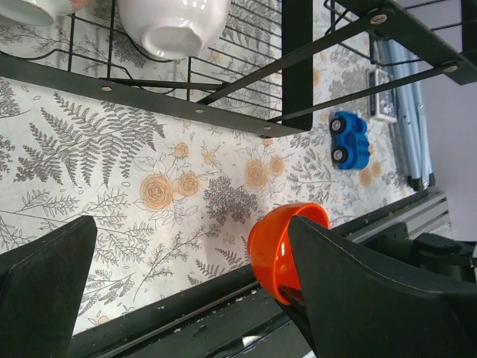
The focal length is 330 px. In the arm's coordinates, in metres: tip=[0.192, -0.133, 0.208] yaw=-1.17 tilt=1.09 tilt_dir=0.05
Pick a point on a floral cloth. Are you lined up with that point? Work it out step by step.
Floral cloth: pixel (5, 157)
Where the gripper would land if lowered vertically: (80, 214)
Error right in the image ~ -0.066 m
Error up in the image ~ 0.050 m
Image right, in the arm's axes = (cos(yaw), sin(yaw)) = (cos(-1.17), sin(-1.17)) = (0.390, -0.921)
Image up, in the arm's axes = (-sin(yaw), cos(yaw)) = (0.921, 0.390)
Move = error right * image right + error up * image up = -0.066 * (0.390, -0.921) + 0.050 * (0.921, 0.390) = (0.020, 0.080) m
New position = tip + move = (0.192, -0.133) + (0.020, 0.080) = (0.212, -0.053) m
Distance to move = sqrt(0.020**2 + 0.080**2) = 0.082 m
Lined up (within 0.02 m)? 0.082 >= 0.02, so no
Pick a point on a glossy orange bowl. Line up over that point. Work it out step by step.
Glossy orange bowl: pixel (268, 242)
Where the gripper would land if lowered vertically: (80, 214)
Error right in the image ~ 0.162 m
Error up in the image ~ -0.026 m
Image right, in the arm's axes = (cos(yaw), sin(yaw)) = (cos(-1.17), sin(-1.17)) = (0.390, -0.921)
Image up, in the arm's axes = (-sin(yaw), cos(yaw)) = (0.921, 0.390)
Move = error right * image right + error up * image up = 0.162 * (0.390, -0.921) + (-0.026) * (0.921, 0.390) = (0.039, -0.159) m
New position = tip + move = (0.192, -0.133) + (0.039, -0.159) = (0.231, -0.292) m
Distance to move = sqrt(0.039**2 + (-0.159)**2) = 0.164 m
Lined up before moving (within 0.02 m)? 0.164 >= 0.02, so no
